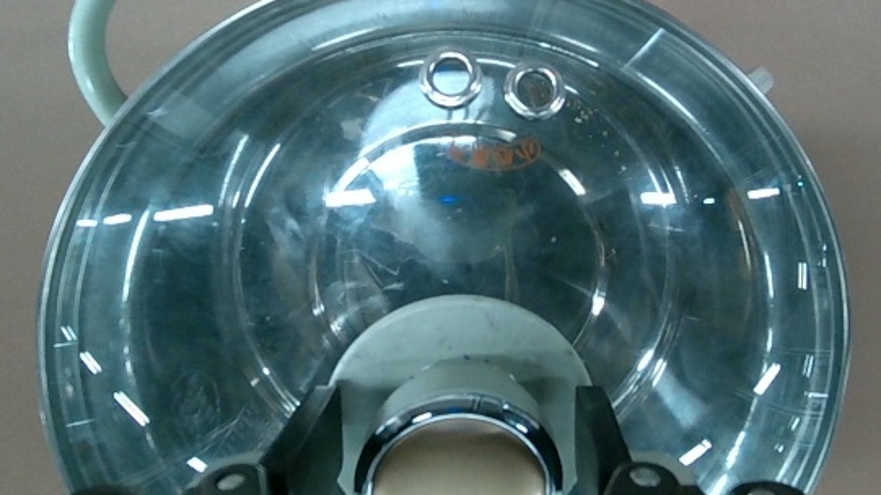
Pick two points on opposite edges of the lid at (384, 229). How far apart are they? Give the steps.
Physical size ≈ 22.7 cm
Endpoints: (54, 231), (832, 228)
Size in pixels = √((832 - 54)² + (231 - 228)²) = 778 px
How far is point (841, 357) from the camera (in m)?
0.195
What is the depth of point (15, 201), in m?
0.306
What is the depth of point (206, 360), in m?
0.220
